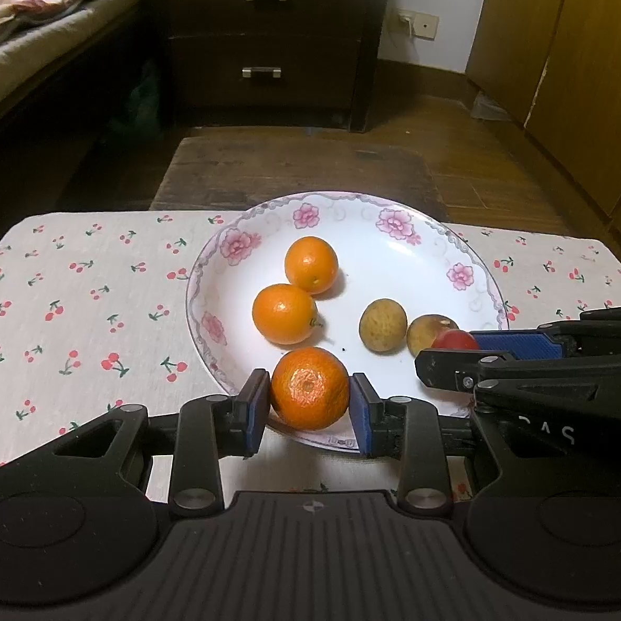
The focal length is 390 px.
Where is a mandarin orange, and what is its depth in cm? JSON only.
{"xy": [309, 394], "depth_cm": 14.2}
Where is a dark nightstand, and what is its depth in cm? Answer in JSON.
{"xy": [264, 27], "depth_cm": 74.1}
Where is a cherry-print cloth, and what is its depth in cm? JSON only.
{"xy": [67, 317], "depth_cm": 22.1}
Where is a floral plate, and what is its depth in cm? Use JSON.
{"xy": [419, 264], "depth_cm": 26.5}
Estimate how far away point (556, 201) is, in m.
0.849
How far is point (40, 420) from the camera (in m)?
0.172
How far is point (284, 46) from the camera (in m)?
0.783
